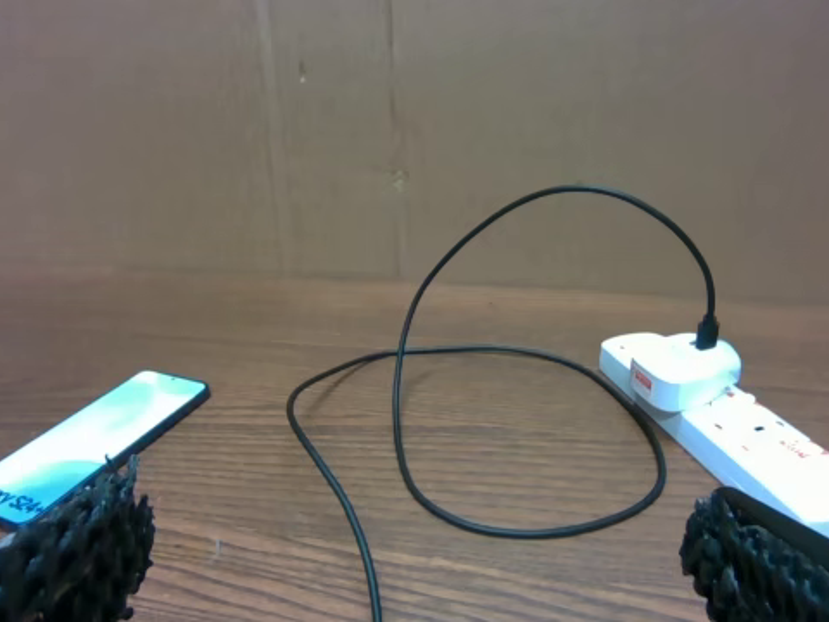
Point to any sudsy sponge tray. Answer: The camera can't see the sudsy sponge tray from here.
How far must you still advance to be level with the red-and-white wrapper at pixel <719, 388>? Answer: I'd need a view that shows the red-and-white wrapper, and this one doesn't.
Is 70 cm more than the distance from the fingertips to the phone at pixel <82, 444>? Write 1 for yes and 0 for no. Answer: 1
